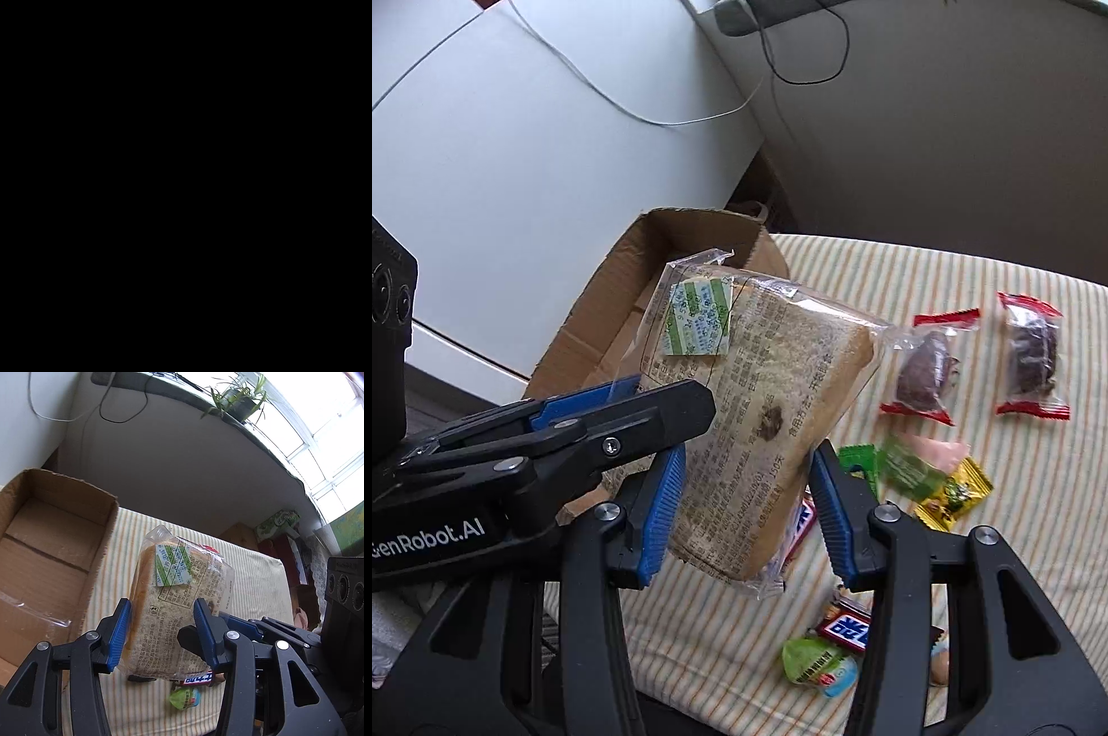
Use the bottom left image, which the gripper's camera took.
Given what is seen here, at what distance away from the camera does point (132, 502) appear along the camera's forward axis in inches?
30.38

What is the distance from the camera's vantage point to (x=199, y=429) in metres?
0.469

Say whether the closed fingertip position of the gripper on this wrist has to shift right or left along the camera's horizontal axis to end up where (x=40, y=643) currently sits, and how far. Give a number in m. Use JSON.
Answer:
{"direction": "left", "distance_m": 0.053}

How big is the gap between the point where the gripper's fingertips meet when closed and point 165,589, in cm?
1.8

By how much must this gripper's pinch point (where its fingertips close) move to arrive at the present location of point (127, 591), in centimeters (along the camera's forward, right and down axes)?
(10.1, -6.1, 1.4)

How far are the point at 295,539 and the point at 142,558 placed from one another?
114.5 cm

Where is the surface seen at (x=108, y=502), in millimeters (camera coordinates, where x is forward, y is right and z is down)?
(210, -97, -70)

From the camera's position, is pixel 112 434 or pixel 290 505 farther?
pixel 290 505

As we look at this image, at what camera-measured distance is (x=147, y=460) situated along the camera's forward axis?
57.4cm

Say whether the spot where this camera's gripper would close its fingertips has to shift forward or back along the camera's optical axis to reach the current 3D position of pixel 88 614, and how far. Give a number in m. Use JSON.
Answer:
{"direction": "forward", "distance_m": 0.058}

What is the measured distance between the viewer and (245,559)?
1.370 feet

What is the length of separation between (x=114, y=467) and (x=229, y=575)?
0.637m

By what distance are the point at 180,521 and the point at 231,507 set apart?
28.5 centimetres

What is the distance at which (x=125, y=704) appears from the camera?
0.504 ft

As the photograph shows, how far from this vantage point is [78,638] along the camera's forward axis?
0.215ft

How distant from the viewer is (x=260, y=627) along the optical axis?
0.458ft

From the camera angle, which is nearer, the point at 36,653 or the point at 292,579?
the point at 36,653

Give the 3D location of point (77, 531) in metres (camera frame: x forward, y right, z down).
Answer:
(0.217, -0.150, -0.034)

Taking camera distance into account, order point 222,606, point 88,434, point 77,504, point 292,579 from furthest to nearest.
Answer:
point 292,579 > point 88,434 > point 77,504 > point 222,606

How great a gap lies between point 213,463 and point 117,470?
1.249ft

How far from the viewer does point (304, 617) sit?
0.882 meters

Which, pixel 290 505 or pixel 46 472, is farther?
pixel 290 505

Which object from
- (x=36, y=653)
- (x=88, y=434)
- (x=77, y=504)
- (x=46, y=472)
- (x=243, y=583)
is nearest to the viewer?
(x=36, y=653)

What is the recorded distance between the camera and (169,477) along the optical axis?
659 millimetres

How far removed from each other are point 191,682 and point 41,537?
299 mm

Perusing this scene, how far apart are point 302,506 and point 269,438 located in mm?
780

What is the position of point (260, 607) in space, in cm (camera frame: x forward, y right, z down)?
(37.8, 19.4, 12.9)
